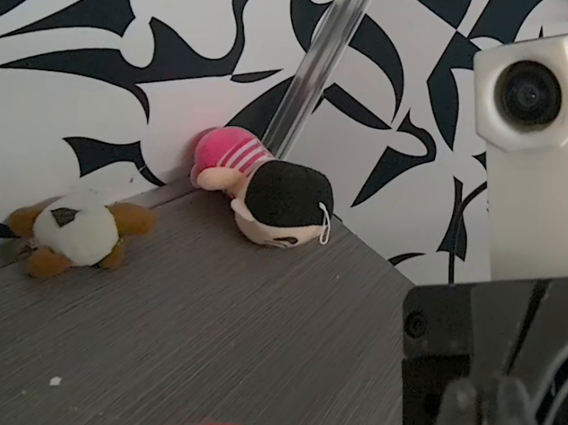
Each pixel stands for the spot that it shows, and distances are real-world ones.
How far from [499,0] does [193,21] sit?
0.38 metres

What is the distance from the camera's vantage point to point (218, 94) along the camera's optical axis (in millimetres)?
743

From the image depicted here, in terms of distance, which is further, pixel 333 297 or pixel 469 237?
pixel 469 237

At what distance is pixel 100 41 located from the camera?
553mm

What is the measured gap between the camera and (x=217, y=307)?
2.101 ft

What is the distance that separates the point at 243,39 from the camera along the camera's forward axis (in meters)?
0.70

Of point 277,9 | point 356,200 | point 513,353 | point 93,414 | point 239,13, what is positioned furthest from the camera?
point 356,200

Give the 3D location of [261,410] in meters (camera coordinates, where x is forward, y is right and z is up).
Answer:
(0.570, -0.010, -0.157)

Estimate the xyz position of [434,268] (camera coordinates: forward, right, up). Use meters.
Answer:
(0.853, 0.222, -0.081)

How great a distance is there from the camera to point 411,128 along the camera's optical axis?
0.81 meters

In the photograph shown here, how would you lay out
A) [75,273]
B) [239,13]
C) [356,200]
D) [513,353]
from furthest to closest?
[356,200], [239,13], [75,273], [513,353]

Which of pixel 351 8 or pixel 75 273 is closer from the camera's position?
pixel 75 273

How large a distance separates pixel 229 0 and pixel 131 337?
0.32m

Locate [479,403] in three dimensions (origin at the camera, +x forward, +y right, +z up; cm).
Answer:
(8.6, 2.9, -2.7)

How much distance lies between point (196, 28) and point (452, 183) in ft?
1.29

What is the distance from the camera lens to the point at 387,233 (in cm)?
88.0

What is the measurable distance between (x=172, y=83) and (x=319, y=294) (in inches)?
10.83

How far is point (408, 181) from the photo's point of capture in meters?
0.84

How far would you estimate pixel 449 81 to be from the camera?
760 mm

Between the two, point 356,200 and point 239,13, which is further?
point 356,200

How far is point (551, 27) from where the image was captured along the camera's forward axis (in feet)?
2.17

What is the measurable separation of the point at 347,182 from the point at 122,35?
41.7cm

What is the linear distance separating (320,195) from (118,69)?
242 mm
